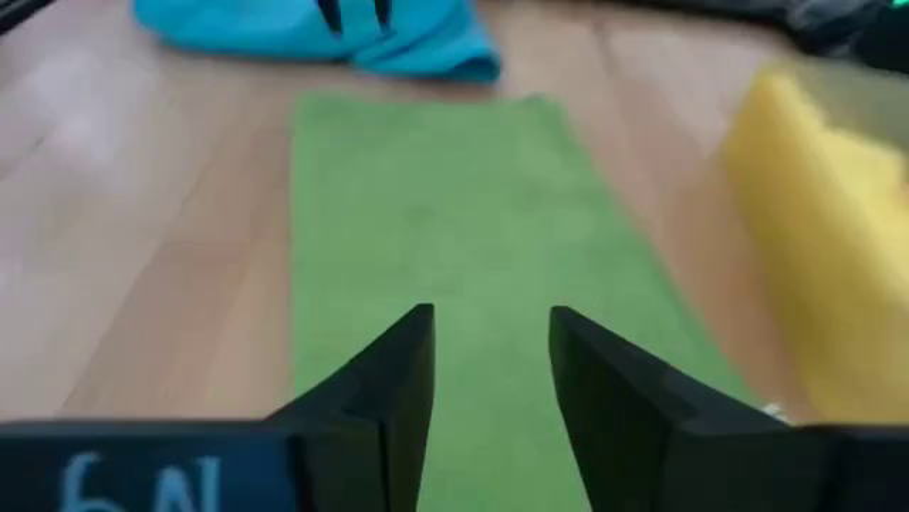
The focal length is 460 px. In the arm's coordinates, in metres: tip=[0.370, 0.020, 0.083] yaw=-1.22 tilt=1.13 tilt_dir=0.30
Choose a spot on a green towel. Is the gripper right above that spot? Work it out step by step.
Green towel: at (459, 215)
Going straight down, the gripper lands at: (457, 473)
Gap right in the picture ≈ 0.000 m
Gap up in the picture ≈ 0.144 m
Picture right, in the arm's axes = (cos(yaw), sin(yaw)) = (cos(-1.22), sin(-1.22)) = (0.344, -0.939)
Picture up, in the arm's axes = (-sin(yaw), cos(yaw)) = (0.939, 0.344)
Move = gap right × picture right + gap up × picture up = 0.000 × (0.344, -0.939) + 0.144 × (0.939, 0.344) = (0.135, 0.050) m
Goal = tip + move = (0.370, 0.020) + (0.135, 0.050) = (0.505, 0.070) m
Length of the move = √(0.135² + 0.050²) = 0.144 m
Lined up (within 0.02 m)? 0.144 ≥ 0.02, so no
